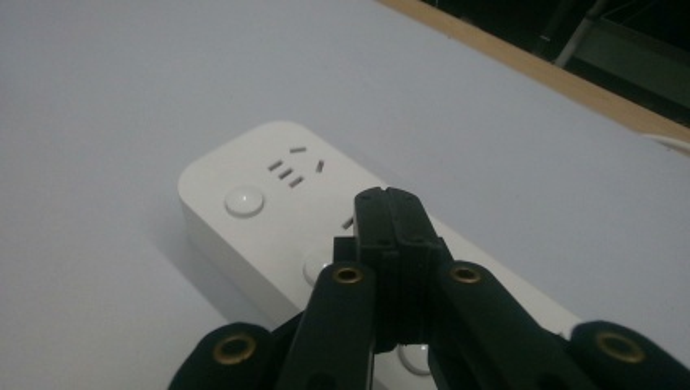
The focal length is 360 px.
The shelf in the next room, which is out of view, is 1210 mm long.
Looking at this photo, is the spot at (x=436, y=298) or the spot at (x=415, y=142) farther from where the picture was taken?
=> spot at (x=415, y=142)
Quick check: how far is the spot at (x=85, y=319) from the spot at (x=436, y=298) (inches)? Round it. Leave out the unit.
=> 5
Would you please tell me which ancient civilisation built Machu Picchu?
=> Machu Picchu was built by the Inca.
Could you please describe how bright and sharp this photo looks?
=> The photo is rather dim and slightly soft, with muted colours.
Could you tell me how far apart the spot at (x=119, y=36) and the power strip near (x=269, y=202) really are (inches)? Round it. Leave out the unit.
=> 8
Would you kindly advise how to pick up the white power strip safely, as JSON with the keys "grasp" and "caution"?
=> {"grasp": "close the jaws across its narrower width, on the long sides", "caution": "avoid pressing the round buttons or poking into the socket slots"}
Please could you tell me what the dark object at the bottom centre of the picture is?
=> A gripper with closed jaws
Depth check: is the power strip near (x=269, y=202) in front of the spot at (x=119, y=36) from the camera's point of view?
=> Yes
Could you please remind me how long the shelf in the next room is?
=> The shelf in the next room is 1210 mm long.
